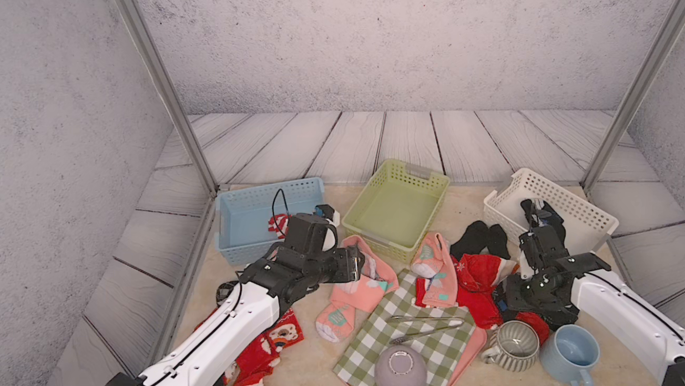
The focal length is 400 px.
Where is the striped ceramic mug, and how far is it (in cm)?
(513, 345), 90.0 cm
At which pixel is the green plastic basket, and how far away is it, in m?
(394, 210), 1.216 m
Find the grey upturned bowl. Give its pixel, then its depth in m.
(400, 372), 0.800 m
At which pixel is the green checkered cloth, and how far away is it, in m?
(442, 335), 0.913 m
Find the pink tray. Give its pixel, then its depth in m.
(477, 343), 0.902 m
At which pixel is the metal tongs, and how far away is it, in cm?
(450, 325), 92.8 cm
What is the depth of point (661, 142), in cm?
95.7
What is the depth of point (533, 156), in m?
1.20
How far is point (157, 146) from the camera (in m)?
0.99
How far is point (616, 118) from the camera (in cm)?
107.6
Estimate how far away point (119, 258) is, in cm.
83.0
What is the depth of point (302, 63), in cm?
97.7
